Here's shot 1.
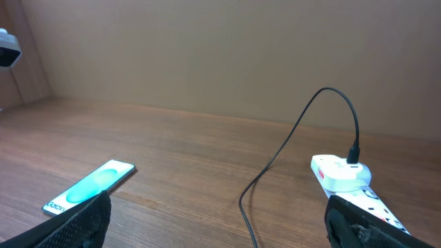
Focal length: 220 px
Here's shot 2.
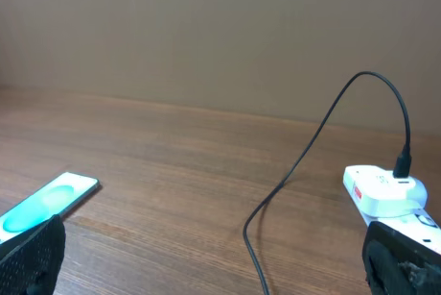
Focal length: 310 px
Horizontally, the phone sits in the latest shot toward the left.
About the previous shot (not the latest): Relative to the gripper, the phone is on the left.
